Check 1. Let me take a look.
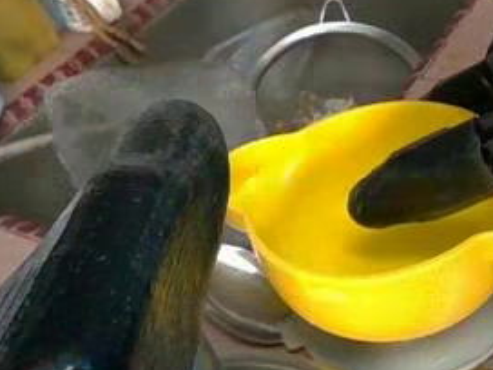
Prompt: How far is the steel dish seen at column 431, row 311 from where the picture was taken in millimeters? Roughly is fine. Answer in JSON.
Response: {"estimate_mm": 255}

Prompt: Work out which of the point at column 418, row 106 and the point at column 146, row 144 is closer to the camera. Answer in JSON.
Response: {"estimate": "point at column 146, row 144"}

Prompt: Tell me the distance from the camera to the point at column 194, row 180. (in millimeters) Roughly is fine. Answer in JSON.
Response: {"estimate_mm": 89}

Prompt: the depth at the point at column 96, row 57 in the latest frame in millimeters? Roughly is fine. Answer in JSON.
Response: {"estimate_mm": 659}

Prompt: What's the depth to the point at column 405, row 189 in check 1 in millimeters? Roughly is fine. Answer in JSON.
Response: {"estimate_mm": 291}

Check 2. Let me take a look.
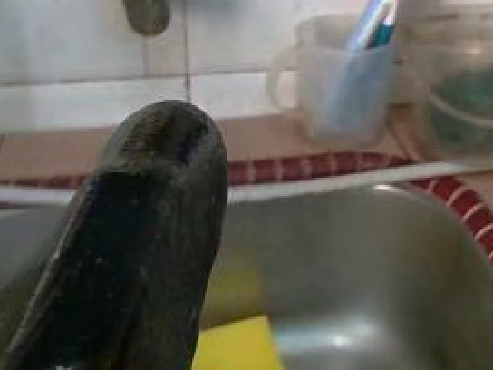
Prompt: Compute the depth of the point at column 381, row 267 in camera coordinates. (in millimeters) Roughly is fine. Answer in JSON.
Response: {"estimate_mm": 508}

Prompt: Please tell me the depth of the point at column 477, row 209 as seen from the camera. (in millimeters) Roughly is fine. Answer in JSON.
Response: {"estimate_mm": 453}

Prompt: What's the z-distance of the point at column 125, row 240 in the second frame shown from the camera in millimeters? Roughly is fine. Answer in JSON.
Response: {"estimate_mm": 72}

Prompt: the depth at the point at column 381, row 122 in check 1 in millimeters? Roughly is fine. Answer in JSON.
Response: {"estimate_mm": 317}

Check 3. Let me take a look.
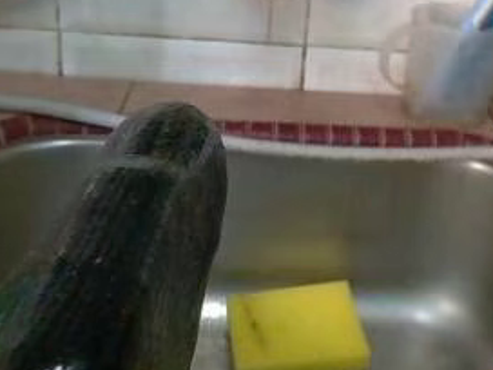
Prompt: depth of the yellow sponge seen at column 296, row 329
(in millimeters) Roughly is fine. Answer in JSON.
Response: {"estimate_mm": 526}

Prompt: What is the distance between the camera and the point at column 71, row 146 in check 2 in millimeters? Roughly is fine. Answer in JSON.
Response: {"estimate_mm": 517}

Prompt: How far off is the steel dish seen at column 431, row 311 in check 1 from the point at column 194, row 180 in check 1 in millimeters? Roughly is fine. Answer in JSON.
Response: {"estimate_mm": 186}

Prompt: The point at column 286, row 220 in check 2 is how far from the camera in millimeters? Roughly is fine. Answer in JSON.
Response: {"estimate_mm": 493}

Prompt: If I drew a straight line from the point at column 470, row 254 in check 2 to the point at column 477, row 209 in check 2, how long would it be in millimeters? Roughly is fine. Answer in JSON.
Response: {"estimate_mm": 31}

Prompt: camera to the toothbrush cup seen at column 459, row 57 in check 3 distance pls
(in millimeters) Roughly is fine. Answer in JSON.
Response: {"estimate_mm": 491}

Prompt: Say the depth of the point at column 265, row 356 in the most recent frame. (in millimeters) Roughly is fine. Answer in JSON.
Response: {"estimate_mm": 512}

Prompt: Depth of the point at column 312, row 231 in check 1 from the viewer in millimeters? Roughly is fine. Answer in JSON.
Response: {"estimate_mm": 312}

